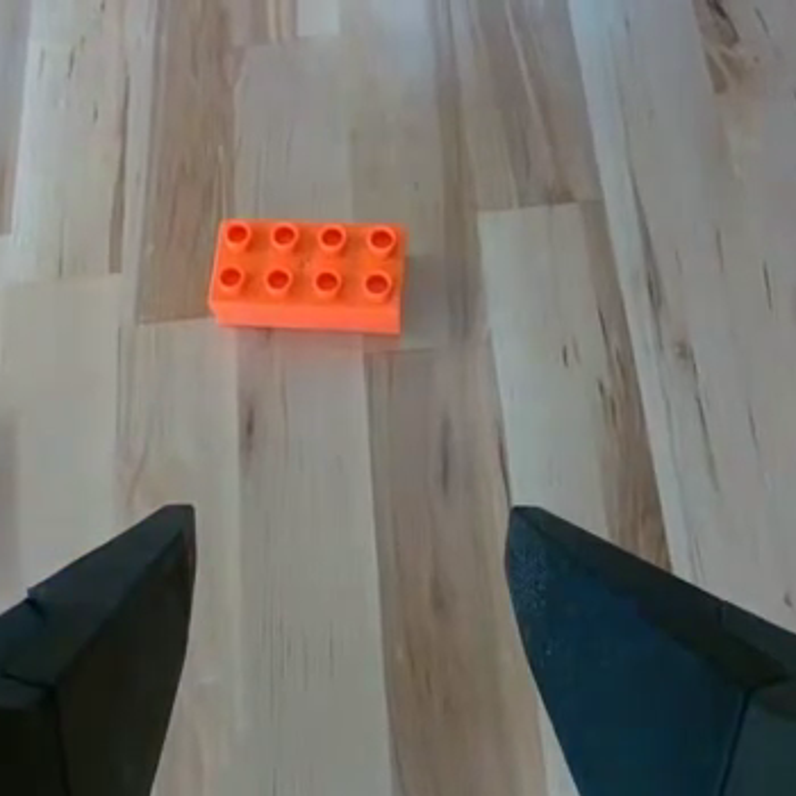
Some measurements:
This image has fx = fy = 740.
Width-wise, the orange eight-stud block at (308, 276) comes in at 3.5 cm.
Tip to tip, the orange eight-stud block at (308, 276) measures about 6.3 cm.
